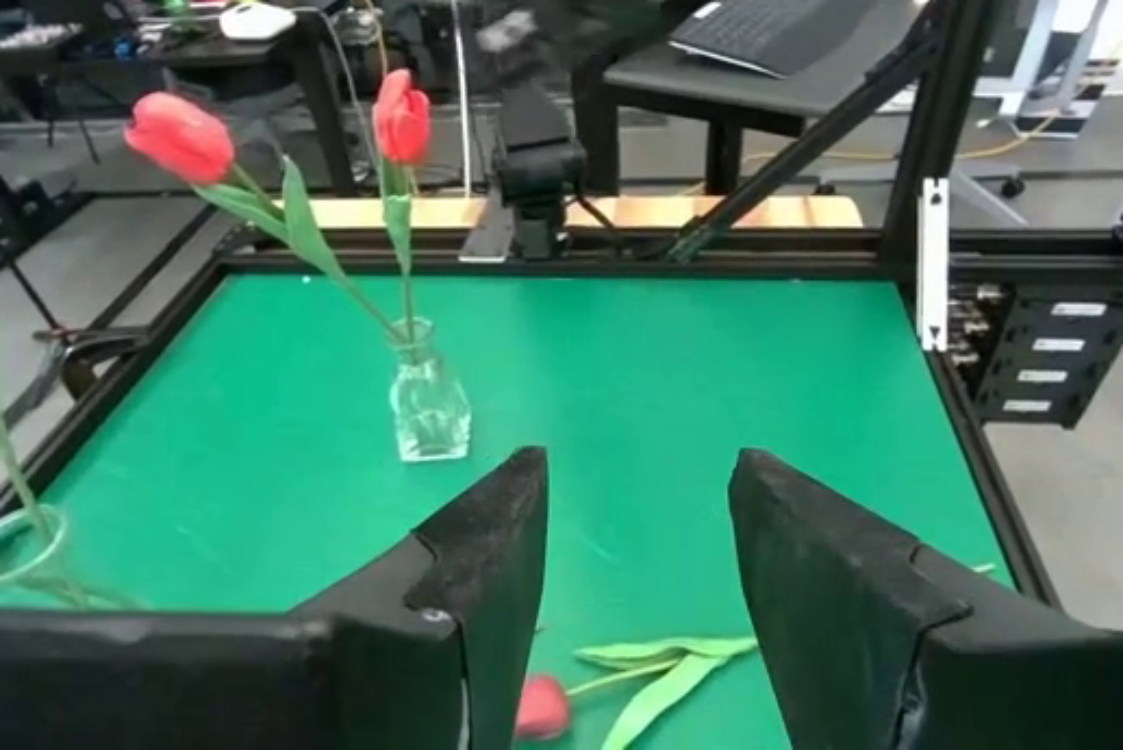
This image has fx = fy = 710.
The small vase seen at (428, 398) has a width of 5.2 centimeters.
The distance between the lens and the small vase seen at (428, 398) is 53.1 centimeters.
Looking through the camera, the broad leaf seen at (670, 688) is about 39.7 centimeters away.
